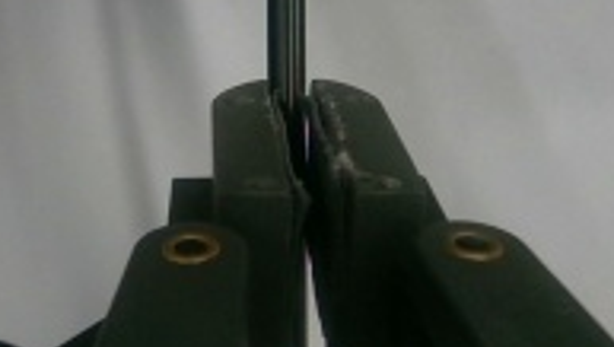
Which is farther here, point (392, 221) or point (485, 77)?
point (485, 77)

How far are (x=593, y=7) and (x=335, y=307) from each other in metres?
0.195

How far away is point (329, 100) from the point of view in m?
0.107

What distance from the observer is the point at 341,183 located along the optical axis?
8.6cm

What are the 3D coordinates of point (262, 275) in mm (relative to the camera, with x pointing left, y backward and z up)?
(6, -83, -12)

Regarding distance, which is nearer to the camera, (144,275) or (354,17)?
(144,275)

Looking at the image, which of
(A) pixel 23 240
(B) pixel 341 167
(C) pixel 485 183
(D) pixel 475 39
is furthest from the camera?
(D) pixel 475 39

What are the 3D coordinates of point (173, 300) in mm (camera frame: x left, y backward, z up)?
(13, -66, -12)

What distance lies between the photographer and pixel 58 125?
19.6cm

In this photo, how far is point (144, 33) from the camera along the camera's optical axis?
0.701ft

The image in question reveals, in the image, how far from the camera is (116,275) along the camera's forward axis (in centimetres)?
18.0

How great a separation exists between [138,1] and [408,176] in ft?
0.524

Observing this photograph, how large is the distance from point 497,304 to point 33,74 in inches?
6.82

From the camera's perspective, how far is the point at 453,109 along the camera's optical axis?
0.216 m

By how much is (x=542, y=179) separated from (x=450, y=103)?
0.035 metres

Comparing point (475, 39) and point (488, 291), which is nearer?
point (488, 291)

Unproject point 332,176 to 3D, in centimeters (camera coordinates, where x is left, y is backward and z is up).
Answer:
(-0.3, -9.0, 0.0)

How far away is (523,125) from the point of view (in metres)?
0.217

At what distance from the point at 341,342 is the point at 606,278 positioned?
13.8 centimetres

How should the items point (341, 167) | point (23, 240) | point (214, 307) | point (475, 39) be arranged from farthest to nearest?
point (475, 39)
point (23, 240)
point (341, 167)
point (214, 307)

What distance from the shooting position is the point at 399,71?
22.0cm

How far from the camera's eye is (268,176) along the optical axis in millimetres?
86
